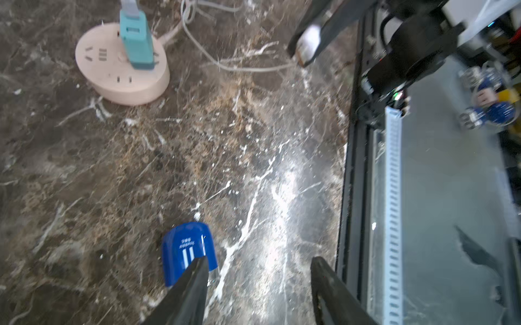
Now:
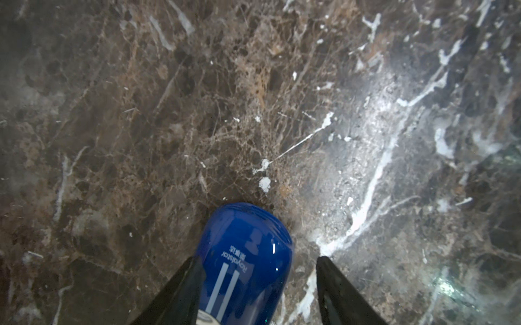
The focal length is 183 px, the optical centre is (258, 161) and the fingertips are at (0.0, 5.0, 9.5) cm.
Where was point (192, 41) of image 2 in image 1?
[164, 147]
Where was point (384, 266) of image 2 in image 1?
[259, 256]
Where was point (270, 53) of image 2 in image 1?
[202, 155]
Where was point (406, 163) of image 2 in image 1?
[262, 202]
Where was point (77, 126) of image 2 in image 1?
[79, 185]
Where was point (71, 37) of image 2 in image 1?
[91, 138]
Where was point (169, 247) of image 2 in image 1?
[131, 262]
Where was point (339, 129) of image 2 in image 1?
[233, 188]
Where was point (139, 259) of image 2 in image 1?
[104, 275]
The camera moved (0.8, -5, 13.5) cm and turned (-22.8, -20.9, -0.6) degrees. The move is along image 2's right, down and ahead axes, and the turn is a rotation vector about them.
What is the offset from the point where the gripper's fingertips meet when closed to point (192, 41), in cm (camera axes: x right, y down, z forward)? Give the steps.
Same point in image 1: (164, 147)
Lens distortion: small
Corrected for the turn = (164, 147) rotated by (22.8, 20.9, 0.6) degrees = (233, 72)
Parallax in x = 233 - 192 = 41 px
Pixels from centre = 233 - 258 = -25 px
Depth = (focal length × move right - pixels from centre × move ahead) / parallax = (183 × 0.8 - (-25) × 13.5) / 41 = (146.4 - (-337.5)) / 41 = 483.9 / 41 = 11.8 cm
Right of the camera ≈ -4.3 cm
Down from the camera ≈ -7.3 cm
Offset = (right, down, depth) - fingertips = (-4.3, -7.3, 11.8) - (0.0, 5.0, 9.5) = (-4.3, -12.3, 2.3) cm
Between the fingers? no
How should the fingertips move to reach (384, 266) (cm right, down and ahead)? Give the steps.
Same point in image 1: (259, 256)
Lens distortion: small
Corrected for the turn = (259, 256) rotated by (22.8, 20.9, 0.6) degrees = (325, 179)
Parallax in y = 179 - 266 = -87 px
Pixels from centre = 179 - 161 = 18 px
Depth = (focal length × move down - pixels from centre × move ahead) / parallax = (183 × (-5) - 18 × 13.5) / (-87) = (-915 - 243) / (-87) = -1158 / (-87) = 13.3 cm
Right of the camera ≈ 9.2 cm
Down from the camera ≈ 7.2 cm
Offset = (right, down, depth) - fingertips = (9.2, 7.2, 13.3) - (0.0, 5.0, 9.5) = (9.2, 2.2, 3.8) cm
Between the fingers? no
